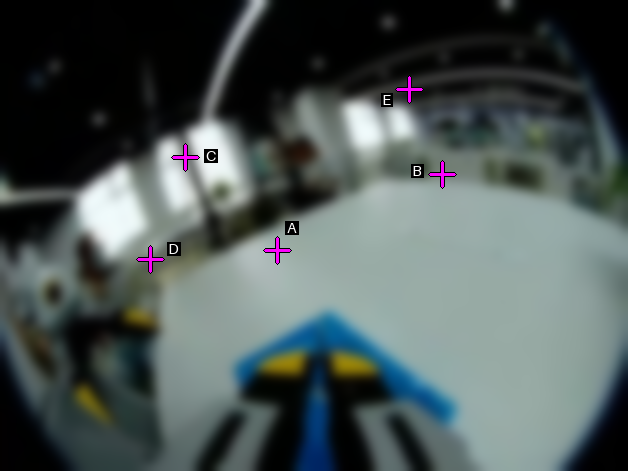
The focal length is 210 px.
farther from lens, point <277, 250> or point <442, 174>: Point <442, 174>.
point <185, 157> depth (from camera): 66.6 centimetres.
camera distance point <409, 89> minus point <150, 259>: 312.8 centimetres.
